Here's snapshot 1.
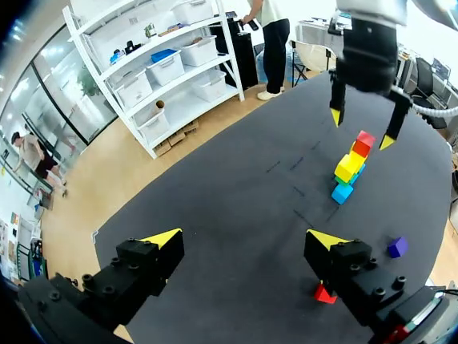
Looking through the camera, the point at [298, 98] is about 477 mm away.
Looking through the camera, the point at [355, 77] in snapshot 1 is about 121 mm away.
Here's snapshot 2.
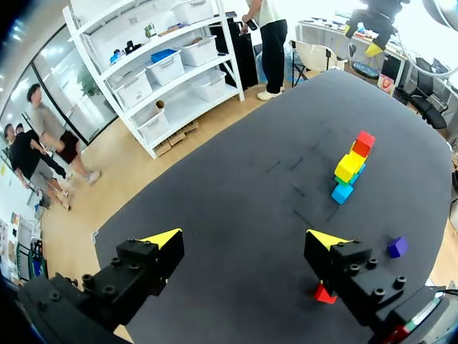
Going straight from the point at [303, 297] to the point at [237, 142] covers 375 mm.
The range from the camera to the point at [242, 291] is 239 mm.
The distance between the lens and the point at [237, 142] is 424 mm.
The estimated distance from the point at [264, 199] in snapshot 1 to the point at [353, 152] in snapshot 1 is 194 mm.
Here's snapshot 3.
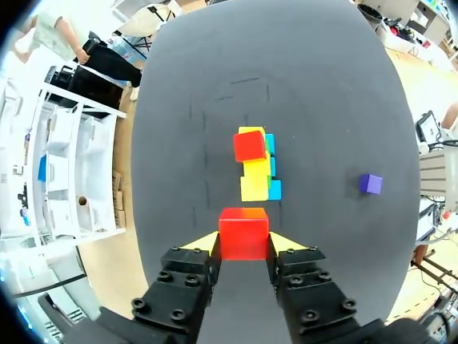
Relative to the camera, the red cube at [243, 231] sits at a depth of 105 mm.
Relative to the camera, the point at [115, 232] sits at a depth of 1224 mm.
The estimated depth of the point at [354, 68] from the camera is 231 mm.
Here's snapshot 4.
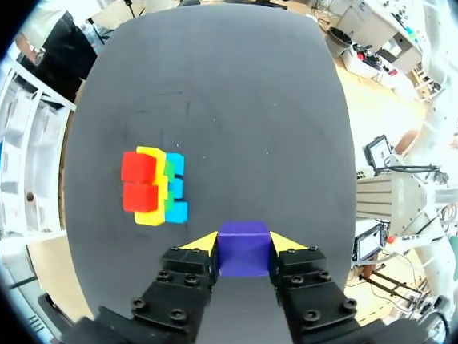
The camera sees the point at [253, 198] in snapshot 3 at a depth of 199 mm.
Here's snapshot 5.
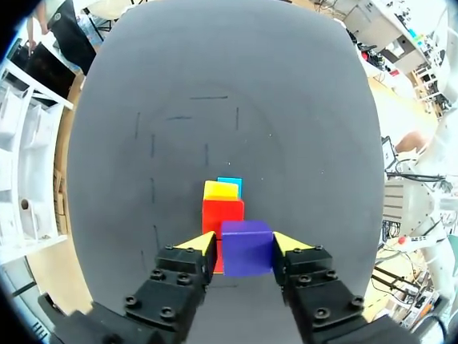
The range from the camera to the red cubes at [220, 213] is 128 mm.
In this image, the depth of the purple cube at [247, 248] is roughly 91 mm.
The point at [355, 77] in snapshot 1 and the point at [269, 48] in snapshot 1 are 1437 mm apart.
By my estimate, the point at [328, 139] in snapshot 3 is 251 mm from the camera.
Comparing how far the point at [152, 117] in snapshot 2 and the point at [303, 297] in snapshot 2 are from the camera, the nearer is the point at [303, 297] in snapshot 2.
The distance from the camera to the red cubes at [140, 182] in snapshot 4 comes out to 155 mm.
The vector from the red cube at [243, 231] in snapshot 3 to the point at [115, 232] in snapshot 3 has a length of 1624 mm.
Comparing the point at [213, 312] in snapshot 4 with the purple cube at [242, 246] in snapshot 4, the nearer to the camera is the purple cube at [242, 246] in snapshot 4.
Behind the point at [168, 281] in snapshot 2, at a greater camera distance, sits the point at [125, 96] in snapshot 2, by 761 mm.
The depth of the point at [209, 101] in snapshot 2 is 1556 mm.
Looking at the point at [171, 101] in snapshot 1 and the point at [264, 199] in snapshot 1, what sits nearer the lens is the point at [264, 199] in snapshot 1.
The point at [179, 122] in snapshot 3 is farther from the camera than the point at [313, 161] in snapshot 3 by 80 mm.
